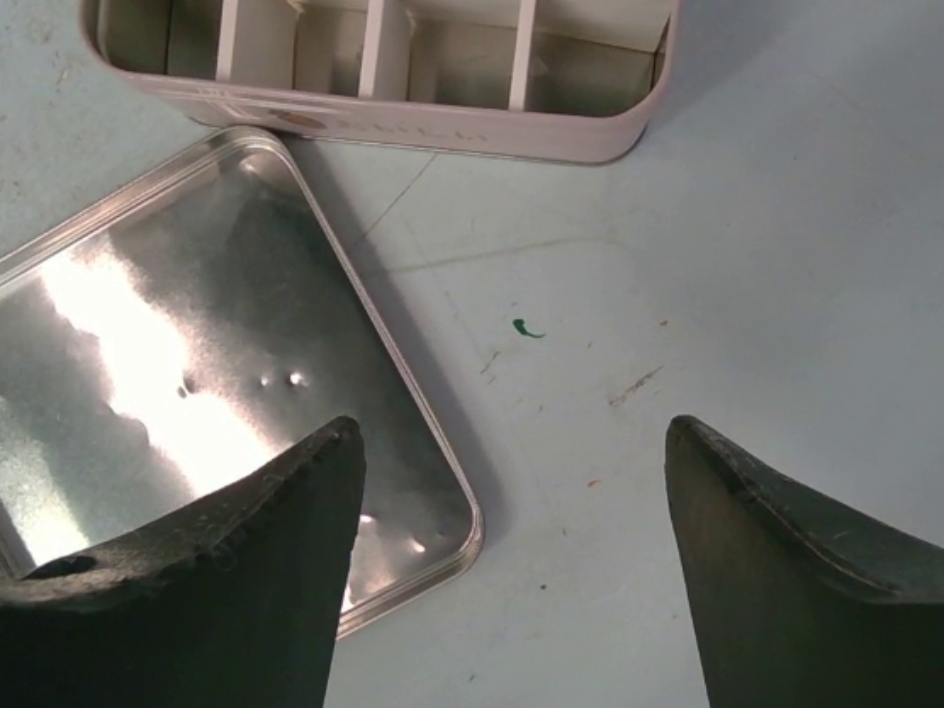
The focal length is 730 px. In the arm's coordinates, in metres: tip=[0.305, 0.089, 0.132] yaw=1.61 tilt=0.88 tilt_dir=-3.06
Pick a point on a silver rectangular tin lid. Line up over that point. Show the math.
Silver rectangular tin lid: pixel (104, 377)
Where the gripper would land: (534, 390)
Offset right in the image ≈ -0.168 m
Offset up in the image ≈ 0.006 m
Image right, in the arm's axes = (cos(yaw), sin(yaw)) = (cos(1.61), sin(1.61)) = (-0.039, 0.999)
Image up, in the arm's axes = (-sin(yaw), cos(yaw)) = (-0.999, -0.039)
Move = offset right * image right + offset up * image up = -0.168 * (-0.039, 0.999) + 0.006 * (-0.999, -0.039) = (0.001, -0.168) m
New position = tip + move = (0.305, 0.089) + (0.001, -0.168) = (0.306, -0.079) m
Length of the move = sqrt(0.001^2 + (-0.168)^2) = 0.168 m
Lined up before moving (within 0.02 m)? 0.168 >= 0.02, so no
